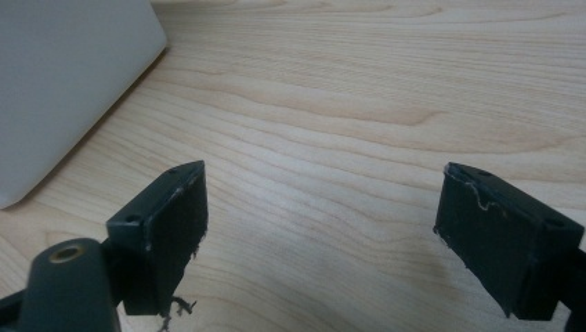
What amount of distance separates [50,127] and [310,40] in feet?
0.532

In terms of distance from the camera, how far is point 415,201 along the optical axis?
121mm

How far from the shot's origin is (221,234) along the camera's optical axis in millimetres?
127

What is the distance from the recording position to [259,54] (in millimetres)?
204

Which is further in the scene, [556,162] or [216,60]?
[216,60]

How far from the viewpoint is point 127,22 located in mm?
188

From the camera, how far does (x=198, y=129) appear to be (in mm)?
170

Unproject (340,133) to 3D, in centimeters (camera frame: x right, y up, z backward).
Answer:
(2.4, 1.7, -14.9)

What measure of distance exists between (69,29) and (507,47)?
0.781ft

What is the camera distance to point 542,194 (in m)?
0.114

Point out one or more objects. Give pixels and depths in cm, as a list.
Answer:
- box wall (65, 83): 16.3 cm

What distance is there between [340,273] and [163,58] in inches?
7.89

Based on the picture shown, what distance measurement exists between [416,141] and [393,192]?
1.19 inches

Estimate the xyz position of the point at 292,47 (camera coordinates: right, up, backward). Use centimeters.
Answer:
(0.0, 8.0, -20.2)

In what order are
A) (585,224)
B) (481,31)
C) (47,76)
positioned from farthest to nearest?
(481,31)
(47,76)
(585,224)

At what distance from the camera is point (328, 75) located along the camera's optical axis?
17.7cm

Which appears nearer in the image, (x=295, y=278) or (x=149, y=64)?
(x=295, y=278)

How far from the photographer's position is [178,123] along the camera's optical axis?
0.176m
